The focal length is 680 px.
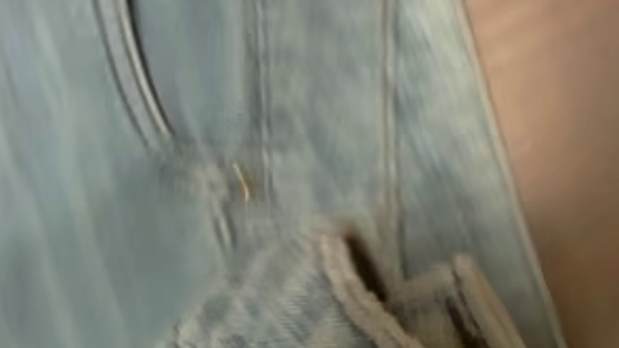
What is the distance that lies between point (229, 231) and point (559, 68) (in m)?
0.11

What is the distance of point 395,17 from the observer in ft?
0.67

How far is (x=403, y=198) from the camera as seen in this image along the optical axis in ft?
0.66

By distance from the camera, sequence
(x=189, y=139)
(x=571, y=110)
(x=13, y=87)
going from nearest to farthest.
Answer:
(x=571, y=110) < (x=189, y=139) < (x=13, y=87)

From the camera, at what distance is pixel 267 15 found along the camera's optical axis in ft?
0.70

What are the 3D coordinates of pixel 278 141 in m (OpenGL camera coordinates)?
(-0.009, 0.010, -0.212)

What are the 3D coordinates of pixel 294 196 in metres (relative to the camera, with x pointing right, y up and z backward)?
(-0.004, -0.007, -0.209)

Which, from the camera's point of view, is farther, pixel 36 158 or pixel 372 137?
pixel 36 158

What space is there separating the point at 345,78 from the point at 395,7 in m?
0.03

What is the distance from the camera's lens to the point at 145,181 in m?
0.23

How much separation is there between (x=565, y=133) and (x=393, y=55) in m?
0.05

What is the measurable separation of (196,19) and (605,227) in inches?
5.52

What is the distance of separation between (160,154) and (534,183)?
11.8cm

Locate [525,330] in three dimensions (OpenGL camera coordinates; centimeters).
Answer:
(6.2, -4.5, -19.1)

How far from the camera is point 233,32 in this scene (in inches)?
8.60

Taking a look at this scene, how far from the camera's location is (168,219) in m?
0.22

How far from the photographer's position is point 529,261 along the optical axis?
0.19 m

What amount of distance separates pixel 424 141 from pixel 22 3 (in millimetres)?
149

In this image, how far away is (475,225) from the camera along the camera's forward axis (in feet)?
0.65

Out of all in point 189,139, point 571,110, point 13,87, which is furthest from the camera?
point 13,87

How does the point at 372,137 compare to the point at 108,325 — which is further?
the point at 108,325

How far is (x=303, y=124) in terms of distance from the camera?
0.21 m

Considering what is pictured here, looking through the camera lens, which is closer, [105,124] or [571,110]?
[571,110]
